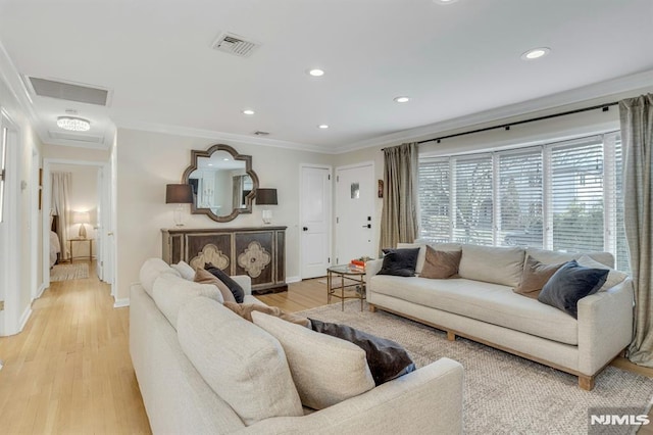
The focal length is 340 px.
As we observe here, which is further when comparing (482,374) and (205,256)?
(205,256)

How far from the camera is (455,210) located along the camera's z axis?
181 inches

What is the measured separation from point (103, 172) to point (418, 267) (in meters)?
5.41

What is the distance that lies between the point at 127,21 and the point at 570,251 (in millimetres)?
4245

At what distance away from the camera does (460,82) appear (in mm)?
3072

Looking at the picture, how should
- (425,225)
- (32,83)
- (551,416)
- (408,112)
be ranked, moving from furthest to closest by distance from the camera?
(425,225) > (408,112) > (32,83) > (551,416)

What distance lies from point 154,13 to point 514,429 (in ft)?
10.3

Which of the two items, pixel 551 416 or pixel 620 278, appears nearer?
pixel 551 416

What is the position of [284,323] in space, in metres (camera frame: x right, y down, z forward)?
(-0.16, 0.39, 1.27)

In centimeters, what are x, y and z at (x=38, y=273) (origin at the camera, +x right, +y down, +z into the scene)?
(-411, 79, 484)

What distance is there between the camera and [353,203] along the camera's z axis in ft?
19.7

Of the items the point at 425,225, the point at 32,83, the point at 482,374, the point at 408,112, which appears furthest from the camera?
the point at 425,225

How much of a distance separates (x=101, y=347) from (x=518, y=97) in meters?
4.69

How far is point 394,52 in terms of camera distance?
2.50 m

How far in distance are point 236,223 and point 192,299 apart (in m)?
3.81

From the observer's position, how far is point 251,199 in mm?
5371

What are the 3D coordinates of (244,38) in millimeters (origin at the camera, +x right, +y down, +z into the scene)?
(-552, -1204, 2277)

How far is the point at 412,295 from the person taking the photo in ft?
11.3

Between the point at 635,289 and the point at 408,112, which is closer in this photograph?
the point at 635,289

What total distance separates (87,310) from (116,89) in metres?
2.70

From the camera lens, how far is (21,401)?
7.15 ft

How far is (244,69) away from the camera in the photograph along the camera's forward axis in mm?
2781

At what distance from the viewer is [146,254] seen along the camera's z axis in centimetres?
448
